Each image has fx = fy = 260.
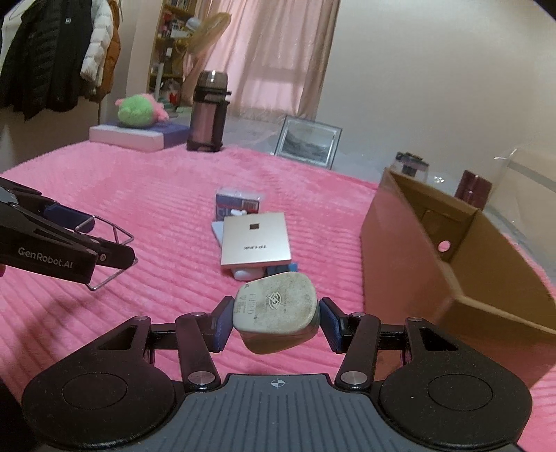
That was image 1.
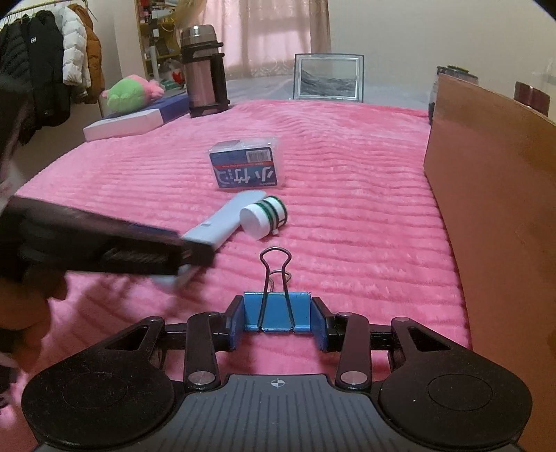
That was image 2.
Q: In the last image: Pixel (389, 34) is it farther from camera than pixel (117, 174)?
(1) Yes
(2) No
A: (1)
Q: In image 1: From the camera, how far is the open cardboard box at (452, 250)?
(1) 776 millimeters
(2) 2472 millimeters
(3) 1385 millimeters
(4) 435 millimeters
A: (4)
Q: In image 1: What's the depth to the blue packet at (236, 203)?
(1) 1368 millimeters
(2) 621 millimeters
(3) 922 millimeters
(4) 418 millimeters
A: (4)
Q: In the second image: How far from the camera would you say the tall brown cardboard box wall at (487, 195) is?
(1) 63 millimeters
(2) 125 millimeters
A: (2)
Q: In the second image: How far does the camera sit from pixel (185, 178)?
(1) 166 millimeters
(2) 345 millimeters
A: (2)
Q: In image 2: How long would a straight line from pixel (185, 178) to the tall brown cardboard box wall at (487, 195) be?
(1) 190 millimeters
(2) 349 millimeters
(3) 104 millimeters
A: (2)
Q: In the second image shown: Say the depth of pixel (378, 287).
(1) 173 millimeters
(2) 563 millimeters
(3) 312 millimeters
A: (1)
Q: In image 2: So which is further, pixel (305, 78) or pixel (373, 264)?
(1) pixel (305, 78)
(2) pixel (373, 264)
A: (1)
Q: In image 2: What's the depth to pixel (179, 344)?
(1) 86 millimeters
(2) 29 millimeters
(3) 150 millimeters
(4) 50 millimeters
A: (1)
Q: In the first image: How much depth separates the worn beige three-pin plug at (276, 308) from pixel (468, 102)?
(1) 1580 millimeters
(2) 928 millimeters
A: (2)
